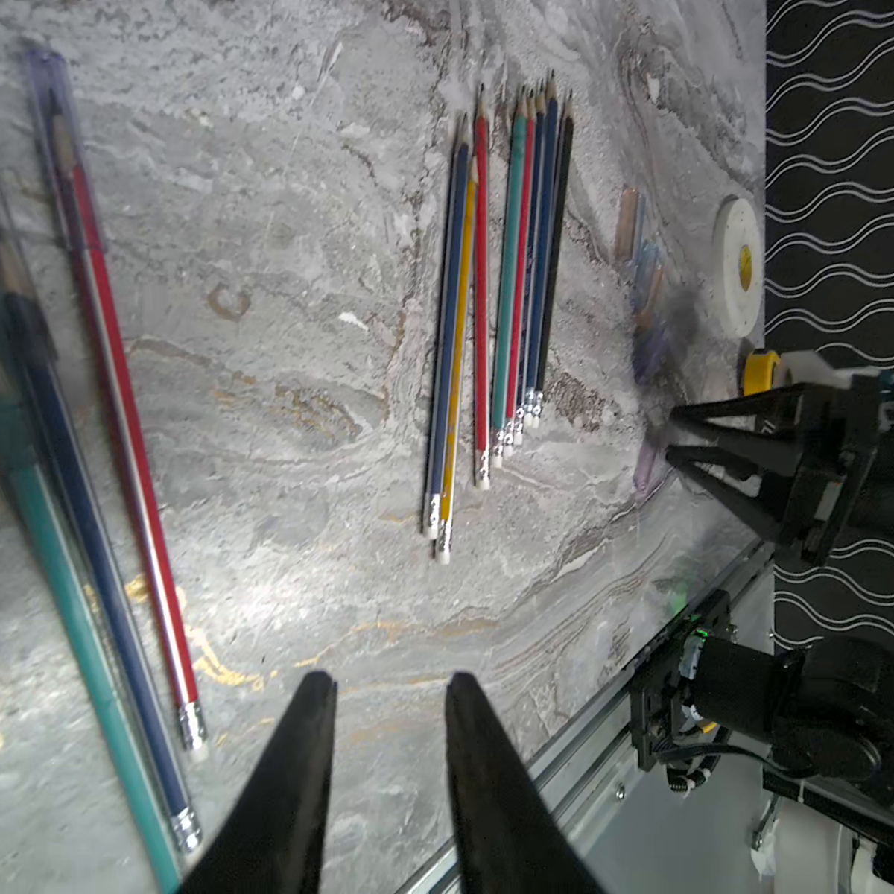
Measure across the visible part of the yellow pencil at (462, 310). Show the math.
Real size: about 17.5 cm
Edge pixels: (442, 563), (474, 166)
Apparent size = sqrt((474 - 442)^2 + (563 - 166)^2) = 398 px
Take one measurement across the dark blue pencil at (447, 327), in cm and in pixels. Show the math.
Real size: about 18.5 cm
Edge pixels: (432, 539), (463, 121)
Apparent size = sqrt((463 - 432)^2 + (539 - 121)^2) = 419 px
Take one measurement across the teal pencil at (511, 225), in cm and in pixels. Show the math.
Real size: about 18.5 cm
Edge pixels: (495, 465), (521, 89)
Apparent size = sqrt((521 - 495)^2 + (465 - 89)^2) = 377 px
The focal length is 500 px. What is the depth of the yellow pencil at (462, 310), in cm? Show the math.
Depth = focal length * real size / apparent size = 500 * 17.5 / 398 = 22.0 cm
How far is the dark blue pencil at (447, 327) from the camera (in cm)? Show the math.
Depth = focal length * real size / apparent size = 500 * 18.5 / 419 = 22.1 cm
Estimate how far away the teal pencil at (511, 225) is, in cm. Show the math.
Depth = focal length * real size / apparent size = 500 * 18.5 / 377 = 24.5 cm
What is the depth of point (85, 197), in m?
0.138
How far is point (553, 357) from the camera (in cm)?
29.4
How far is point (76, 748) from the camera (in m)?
0.142
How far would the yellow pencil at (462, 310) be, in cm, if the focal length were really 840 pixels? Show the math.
Depth = focal length * real size / apparent size = 840 * 17.5 / 398 = 36.9 cm
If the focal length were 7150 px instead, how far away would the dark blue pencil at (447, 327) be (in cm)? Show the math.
Depth = focal length * real size / apparent size = 7150 * 18.5 / 419 = 315.7 cm
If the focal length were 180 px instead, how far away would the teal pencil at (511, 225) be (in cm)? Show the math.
Depth = focal length * real size / apparent size = 180 * 18.5 / 377 = 8.8 cm
